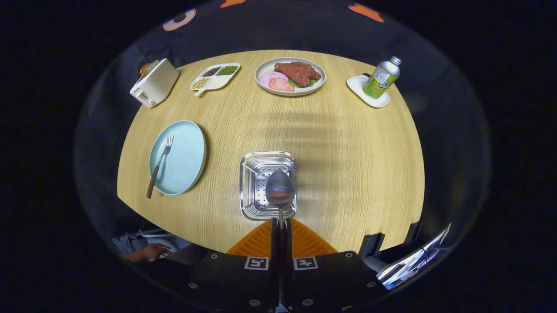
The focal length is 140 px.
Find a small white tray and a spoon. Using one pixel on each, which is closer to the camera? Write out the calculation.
Small white tray: pixel (354, 81), depth: about 34.4 cm
Spoon: pixel (279, 192), depth: about 14.6 cm
Compare the depths: 14.6 < 34.4
Answer: spoon
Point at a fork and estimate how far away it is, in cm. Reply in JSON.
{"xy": [171, 136], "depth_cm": 31.0}
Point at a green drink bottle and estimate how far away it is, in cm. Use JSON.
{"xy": [377, 88], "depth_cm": 27.7}
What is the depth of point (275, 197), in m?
0.146
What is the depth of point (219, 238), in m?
0.261
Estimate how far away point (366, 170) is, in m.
0.289
